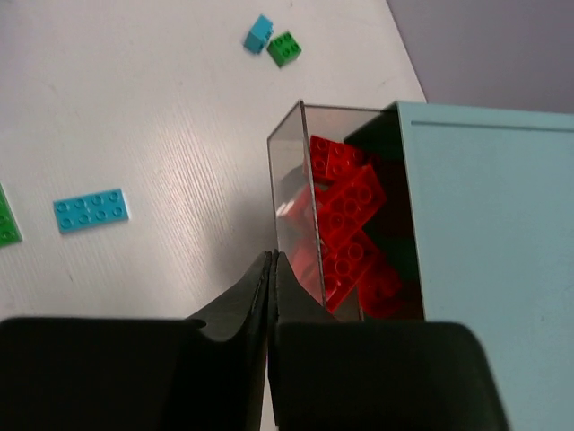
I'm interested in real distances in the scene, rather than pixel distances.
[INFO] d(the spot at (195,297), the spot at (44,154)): 22 centimetres.
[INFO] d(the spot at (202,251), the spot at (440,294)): 27 centimetres.
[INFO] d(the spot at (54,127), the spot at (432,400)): 44 centimetres.
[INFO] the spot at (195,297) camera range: 40 centimetres.
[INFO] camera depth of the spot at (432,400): 3 centimetres.
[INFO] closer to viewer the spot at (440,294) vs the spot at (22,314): The spot at (440,294).
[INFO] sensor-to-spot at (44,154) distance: 36 centimetres.
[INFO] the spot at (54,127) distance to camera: 37 centimetres.
